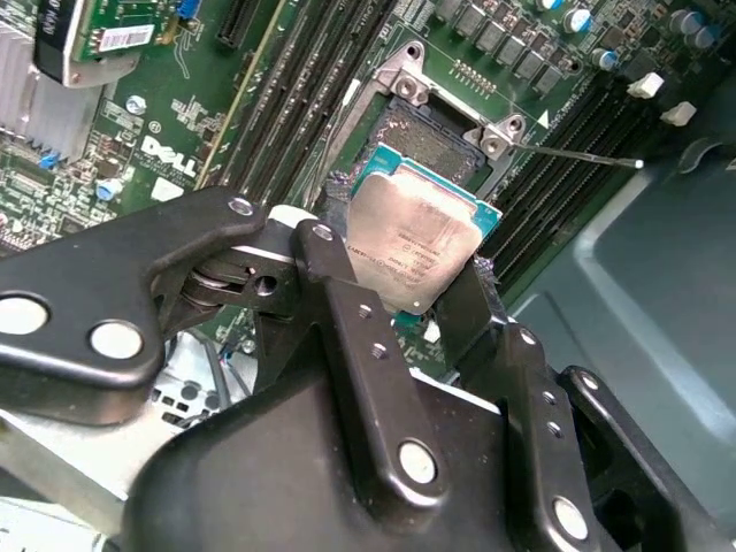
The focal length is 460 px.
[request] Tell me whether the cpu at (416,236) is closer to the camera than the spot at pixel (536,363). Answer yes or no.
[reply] no
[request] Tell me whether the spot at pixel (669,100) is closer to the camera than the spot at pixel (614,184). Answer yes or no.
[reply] yes
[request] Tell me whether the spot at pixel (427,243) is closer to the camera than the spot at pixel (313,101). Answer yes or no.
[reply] yes
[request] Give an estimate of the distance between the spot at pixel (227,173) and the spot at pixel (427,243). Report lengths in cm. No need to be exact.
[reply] approx 12 centimeters
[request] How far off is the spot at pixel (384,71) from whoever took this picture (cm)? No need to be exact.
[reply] About 19 centimeters.
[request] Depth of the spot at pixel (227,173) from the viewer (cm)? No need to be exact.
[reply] It's about 21 centimeters away.
